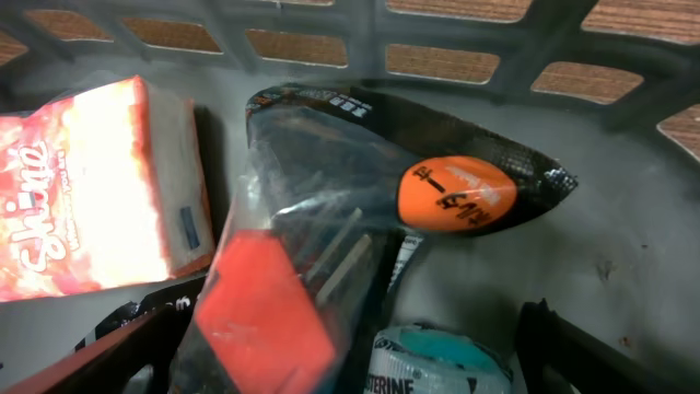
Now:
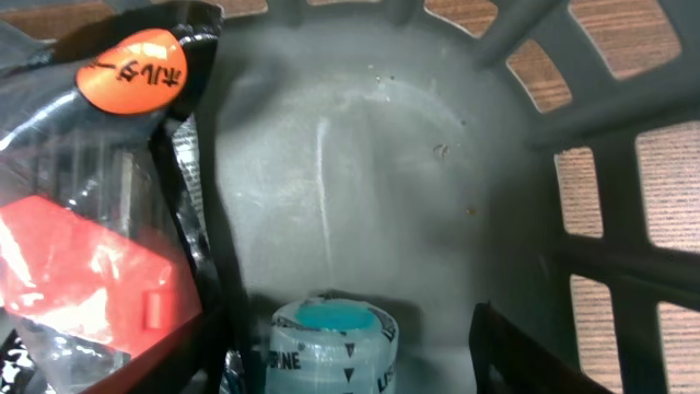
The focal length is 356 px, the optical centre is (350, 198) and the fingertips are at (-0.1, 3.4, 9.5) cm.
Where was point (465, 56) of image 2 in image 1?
[679, 181]
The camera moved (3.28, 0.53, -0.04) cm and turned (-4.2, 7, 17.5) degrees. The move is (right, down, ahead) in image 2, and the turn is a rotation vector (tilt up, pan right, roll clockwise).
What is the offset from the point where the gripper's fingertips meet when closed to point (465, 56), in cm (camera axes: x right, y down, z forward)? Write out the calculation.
In image 1: (679, 181)
Lens distortion: small
With the camera's turn undone = (679, 181) rotated by (4.2, -7, -17.5) degrees = (589, 73)
Disparity in x = 589 - 465 = 124 px
Pixels from centre = 589 - 350 = 239 px
Depth = (focal length × move right - pixels from centre × move ahead) / disparity = (356 × 3.28 - 239 × (-0.04)) / 124 = (1167.68 - (-9.56)) / 124 = 1177.24 / 124 = 9.5 cm
Right of the camera = (x - centre x) × depth / focal length = (465 - 350) × 9.5 / 356 = 3.1 cm
Down from the camera = (y - centre y) × depth / focal length = (56 - 198) × 9.5 / 356 = -3.8 cm
Offset = (right, down, depth) - fingertips = (3.1, -3.8, 9.5) - (-0.1, 3.4, 9.5) = (3.2, -7.2, 0.0) cm
Is that point where the fingertips would close? no
